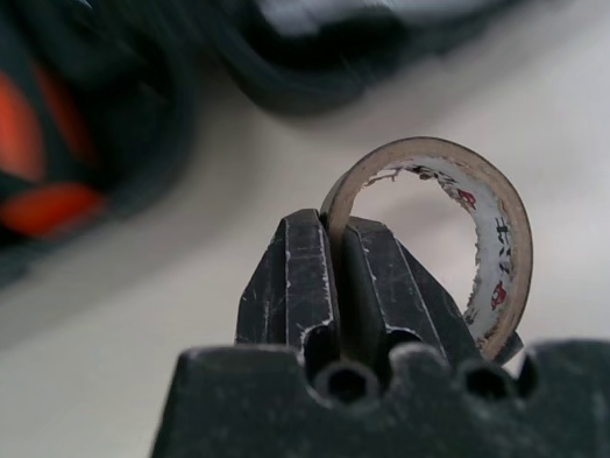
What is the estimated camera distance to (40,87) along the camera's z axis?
5.15 inches

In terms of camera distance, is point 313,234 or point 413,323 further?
point 313,234

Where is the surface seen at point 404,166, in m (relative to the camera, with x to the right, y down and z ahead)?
(0.024, -0.015, 0.110)

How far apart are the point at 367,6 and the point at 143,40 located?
73mm

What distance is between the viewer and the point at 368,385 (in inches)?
2.42

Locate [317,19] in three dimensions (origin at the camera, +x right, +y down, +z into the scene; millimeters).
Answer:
(4, -67, 143)

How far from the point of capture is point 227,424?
0.053m

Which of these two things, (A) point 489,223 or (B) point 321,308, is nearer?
(B) point 321,308

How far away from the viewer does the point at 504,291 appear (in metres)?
0.102

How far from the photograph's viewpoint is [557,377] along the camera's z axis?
5.9 centimetres

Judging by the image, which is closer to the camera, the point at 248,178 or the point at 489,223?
the point at 489,223

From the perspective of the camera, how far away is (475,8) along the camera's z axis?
0.148 meters

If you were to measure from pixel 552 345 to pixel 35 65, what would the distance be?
0.490 feet

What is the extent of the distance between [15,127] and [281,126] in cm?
8.0

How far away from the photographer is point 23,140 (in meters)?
0.124

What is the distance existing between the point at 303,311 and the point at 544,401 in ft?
0.105

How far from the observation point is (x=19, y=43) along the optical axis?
0.440 ft
